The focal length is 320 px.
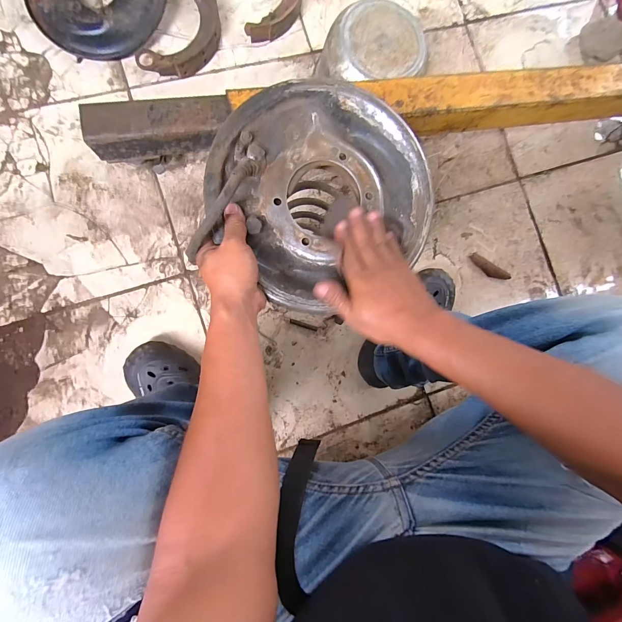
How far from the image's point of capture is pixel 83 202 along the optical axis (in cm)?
64.0

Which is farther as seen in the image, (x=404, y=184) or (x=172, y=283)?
(x=172, y=283)

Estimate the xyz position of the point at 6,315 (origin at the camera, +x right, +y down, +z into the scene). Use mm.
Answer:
(-579, 8, 614)

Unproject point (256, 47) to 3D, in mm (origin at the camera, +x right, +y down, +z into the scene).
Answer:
(-118, -569, 698)

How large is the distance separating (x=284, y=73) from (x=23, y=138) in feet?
1.78

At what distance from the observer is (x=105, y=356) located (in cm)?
63.2

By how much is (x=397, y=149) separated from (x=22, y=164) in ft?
2.34

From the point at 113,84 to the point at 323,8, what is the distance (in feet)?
1.58

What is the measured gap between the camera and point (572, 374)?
0.25 metres

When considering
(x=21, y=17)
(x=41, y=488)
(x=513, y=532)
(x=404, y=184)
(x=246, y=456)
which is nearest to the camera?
(x=41, y=488)

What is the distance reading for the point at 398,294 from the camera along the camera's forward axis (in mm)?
339

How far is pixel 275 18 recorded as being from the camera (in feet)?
2.26

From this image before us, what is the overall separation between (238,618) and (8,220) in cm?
76.8

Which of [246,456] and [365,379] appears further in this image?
[365,379]

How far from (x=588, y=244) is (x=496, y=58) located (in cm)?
50.0

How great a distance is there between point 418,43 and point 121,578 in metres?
0.86

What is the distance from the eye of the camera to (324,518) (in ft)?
1.04

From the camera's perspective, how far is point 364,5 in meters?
0.60

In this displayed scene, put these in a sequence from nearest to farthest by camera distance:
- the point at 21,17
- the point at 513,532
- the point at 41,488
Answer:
the point at 41,488, the point at 513,532, the point at 21,17

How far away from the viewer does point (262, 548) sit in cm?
23.5

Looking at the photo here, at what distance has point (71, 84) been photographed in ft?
2.11

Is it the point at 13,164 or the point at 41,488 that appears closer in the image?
the point at 41,488

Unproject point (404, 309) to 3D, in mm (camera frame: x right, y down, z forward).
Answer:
(95, -1, 327)
